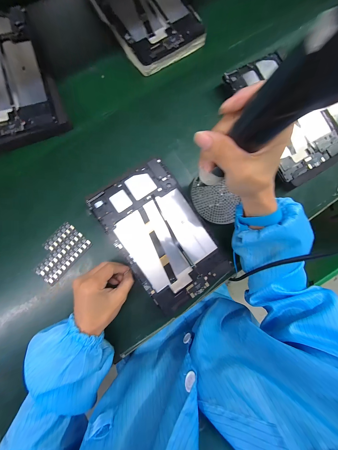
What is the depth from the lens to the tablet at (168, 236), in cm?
28.8
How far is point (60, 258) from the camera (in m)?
0.286
